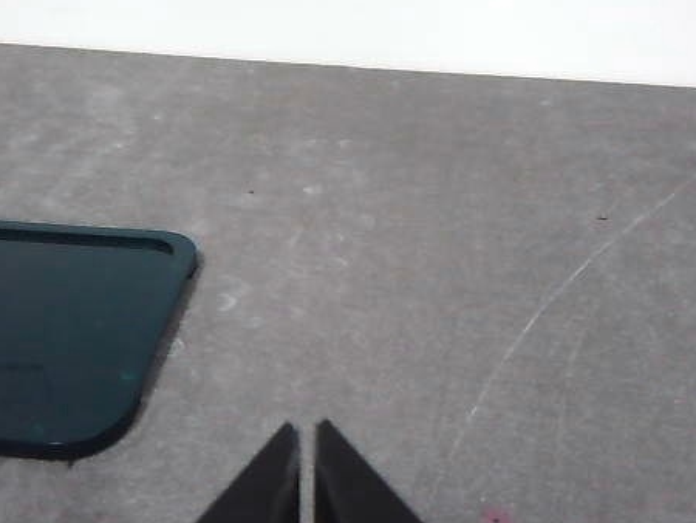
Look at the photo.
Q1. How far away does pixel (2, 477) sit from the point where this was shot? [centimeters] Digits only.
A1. 24.9

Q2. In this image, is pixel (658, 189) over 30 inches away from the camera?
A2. No

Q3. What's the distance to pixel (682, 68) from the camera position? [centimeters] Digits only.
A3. 68.0

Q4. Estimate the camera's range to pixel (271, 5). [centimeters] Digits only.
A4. 66.5

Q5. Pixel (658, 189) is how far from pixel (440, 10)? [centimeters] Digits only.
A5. 27.6

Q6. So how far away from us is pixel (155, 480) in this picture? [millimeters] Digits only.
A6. 253

